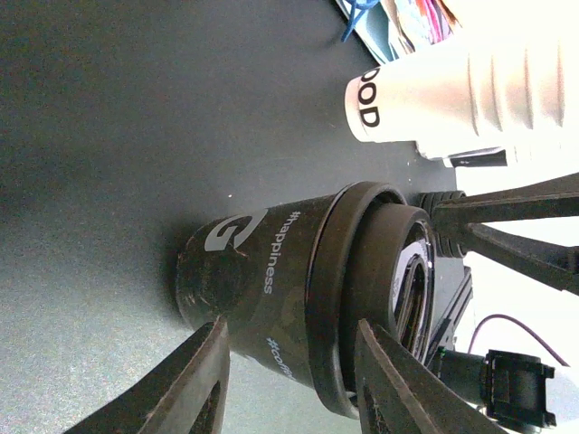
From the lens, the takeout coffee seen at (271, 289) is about 12.0 centimeters away.
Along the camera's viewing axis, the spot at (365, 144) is 35.6 centimeters out.
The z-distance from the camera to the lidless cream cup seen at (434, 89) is 26.9 centimeters.
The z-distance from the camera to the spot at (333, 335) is 10.4 centimeters.
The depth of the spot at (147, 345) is 16.6 centimeters.
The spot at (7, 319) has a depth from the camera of 12.4 centimeters.
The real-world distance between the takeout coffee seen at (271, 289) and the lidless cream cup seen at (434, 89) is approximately 22.5 centimeters.
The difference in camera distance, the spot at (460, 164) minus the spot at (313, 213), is 46.5 centimeters.
